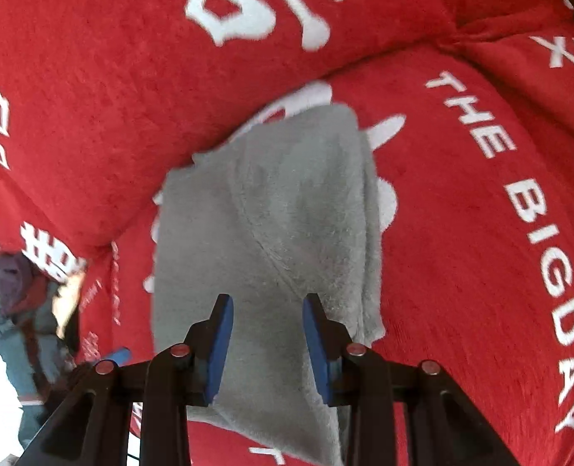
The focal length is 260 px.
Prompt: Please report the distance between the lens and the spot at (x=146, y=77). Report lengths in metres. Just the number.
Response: 0.173

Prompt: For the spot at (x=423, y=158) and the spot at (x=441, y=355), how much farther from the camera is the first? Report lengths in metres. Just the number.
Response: 0.039

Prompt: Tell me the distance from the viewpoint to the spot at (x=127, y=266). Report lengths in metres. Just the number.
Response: 0.423

